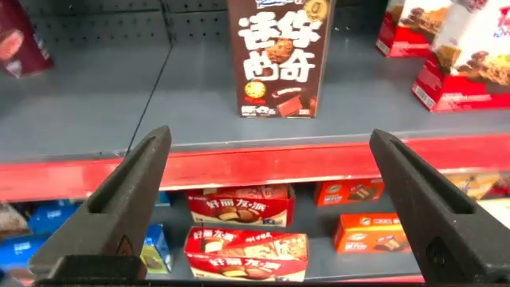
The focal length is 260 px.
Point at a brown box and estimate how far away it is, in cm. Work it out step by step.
Position in the image: (278, 55)
Endpoints: (233, 58), (325, 58)
Apparent size = 325 - 233 = 92 px
Real size ≈ 9.0 cm
Depth = focal length * real size / apparent size = 260 * 9.0 / 92 = 25.4 cm
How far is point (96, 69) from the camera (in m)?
0.417
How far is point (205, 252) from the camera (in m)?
0.493
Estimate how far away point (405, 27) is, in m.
0.376
